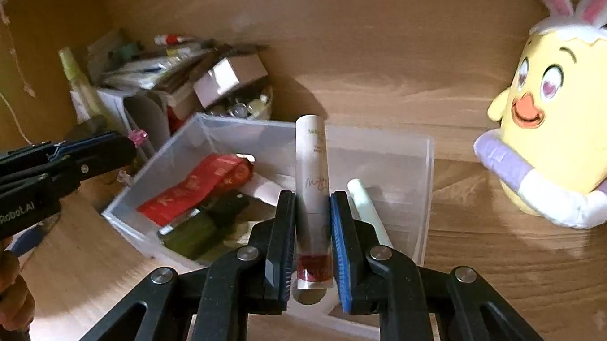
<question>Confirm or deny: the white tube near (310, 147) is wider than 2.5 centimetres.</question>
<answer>No.</answer>
